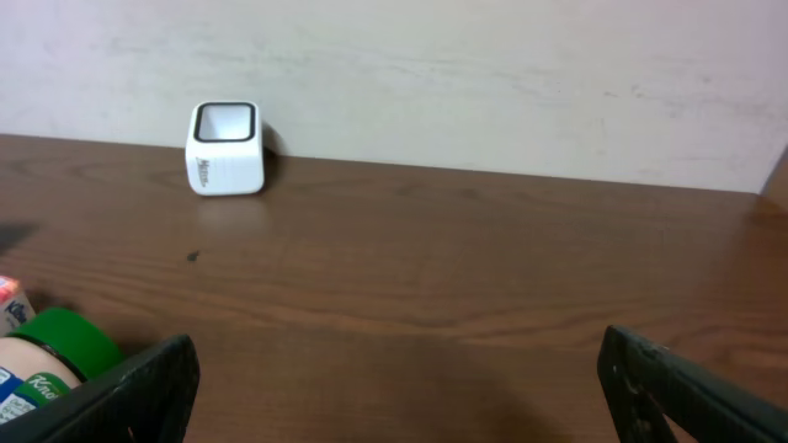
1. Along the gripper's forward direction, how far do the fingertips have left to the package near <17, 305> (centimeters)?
Roughly 15.0 centimeters ahead of the tips.
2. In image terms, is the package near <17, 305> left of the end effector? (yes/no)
yes
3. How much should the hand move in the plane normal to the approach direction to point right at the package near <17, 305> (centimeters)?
You'd move 25.8 centimeters left and 9.6 centimeters down.
